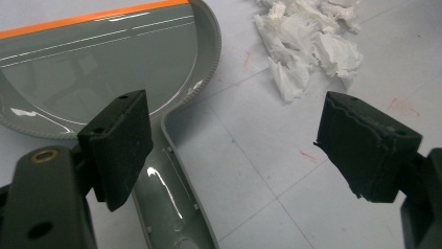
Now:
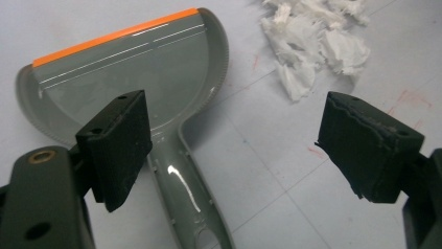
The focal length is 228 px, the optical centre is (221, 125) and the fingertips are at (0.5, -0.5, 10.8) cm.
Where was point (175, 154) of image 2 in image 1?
[157, 152]
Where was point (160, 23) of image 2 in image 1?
[143, 10]
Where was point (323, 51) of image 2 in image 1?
[316, 54]
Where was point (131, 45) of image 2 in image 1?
[108, 30]
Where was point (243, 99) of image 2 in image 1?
[233, 96]
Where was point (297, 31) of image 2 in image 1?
[292, 30]
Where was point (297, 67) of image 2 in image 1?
[291, 67]
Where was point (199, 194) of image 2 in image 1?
[182, 197]
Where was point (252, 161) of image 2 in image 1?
[241, 163]
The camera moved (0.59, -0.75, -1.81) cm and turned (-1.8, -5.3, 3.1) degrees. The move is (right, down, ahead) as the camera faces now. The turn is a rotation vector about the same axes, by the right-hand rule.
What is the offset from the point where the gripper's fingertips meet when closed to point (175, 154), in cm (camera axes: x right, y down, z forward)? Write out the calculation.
Same point in image 1: (157, 152)
Lens distortion: small
Without the rotation = (157, 152) rotated by (1.8, 5.3, -3.1) degrees = (181, 147)
Parallax in y = 147 - 154 = -7 px, too small to triangulate
Estimated depth ≈ 16.4 cm
Right of the camera = (x - centre x) * depth / focal length = (175 - 221) * 16.4 / 228 = -3.3 cm
Down from the camera = (y - centre y) * depth / focal length = (154 - 125) * 16.4 / 228 = 2.1 cm
Offset = (right, down, depth) - fingertips = (-3.3, 2.1, 16.4) - (0.5, -0.5, 10.8) = (-3.8, 2.6, 5.6) cm
Between the fingers? no
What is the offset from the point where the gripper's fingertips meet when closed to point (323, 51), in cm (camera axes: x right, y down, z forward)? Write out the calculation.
Same point in image 1: (316, 54)
Lens distortion: small
Without the rotation = (316, 54) rotated by (1.8, 5.3, -3.1) degrees = (339, 37)
Parallax in x = 339 - 323 = 16 px
Pixels from centre = 339 - 221 = 118 px
Depth = (focal length * move right - pixels from centre * move ahead) / parallax = (228 * 0.59 - 118 * (-1.81)) / 16 = (134.52 - (-213.58)) / 16 = 348.1 / 16 = 21.8 cm
Right of the camera = (x - centre x) * depth / focal length = (323 - 221) * 21.8 / 228 = 9.8 cm
Down from the camera = (y - centre y) * depth / focal length = (51 - 125) * 21.8 / 228 = -7.1 cm
Offset = (right, down, depth) - fingertips = (9.8, -7.1, 21.8) - (0.5, -0.5, 10.8) = (9.3, -6.6, 11.0) cm
Between the fingers? no
